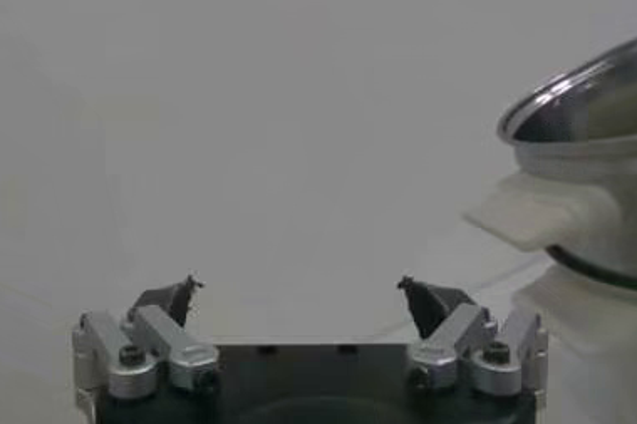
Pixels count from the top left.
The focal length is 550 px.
### What's the range from the camera to the white handle (inches)? Round it.
10

### Give an estimate of the overall length of the white handle. (Unit: inches) Round it.
3

